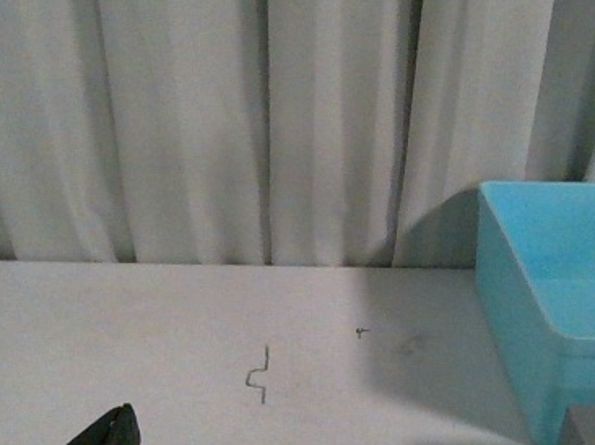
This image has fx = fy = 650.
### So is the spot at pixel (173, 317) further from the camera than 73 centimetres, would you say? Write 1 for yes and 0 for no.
0

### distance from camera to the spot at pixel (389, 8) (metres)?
Roughly 0.522 metres

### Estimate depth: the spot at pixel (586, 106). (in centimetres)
Roughly 56.8 centimetres

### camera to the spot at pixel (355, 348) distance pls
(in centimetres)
Roughly 53.4 centimetres

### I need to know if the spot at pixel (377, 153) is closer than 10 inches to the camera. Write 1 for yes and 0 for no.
0

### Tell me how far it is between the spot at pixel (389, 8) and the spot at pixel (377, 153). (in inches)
Roughly 4.8 inches

